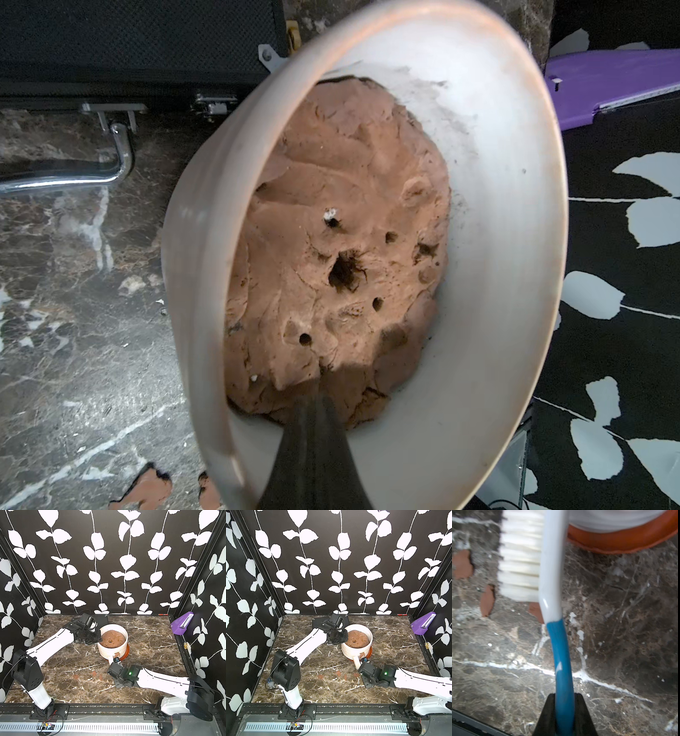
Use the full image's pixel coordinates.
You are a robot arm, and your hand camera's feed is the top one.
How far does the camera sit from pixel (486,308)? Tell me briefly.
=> The depth of pixel (486,308) is 171 millimeters.
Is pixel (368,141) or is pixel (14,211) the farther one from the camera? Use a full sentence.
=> In terms of distance to the camera, between pixel (368,141) and pixel (14,211) the larger belongs to pixel (14,211).
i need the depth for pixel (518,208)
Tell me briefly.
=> The photo places pixel (518,208) at a depth of 150 millimeters.
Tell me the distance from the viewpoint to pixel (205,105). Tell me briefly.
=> Looking through the camera, pixel (205,105) is about 166 millimeters away.
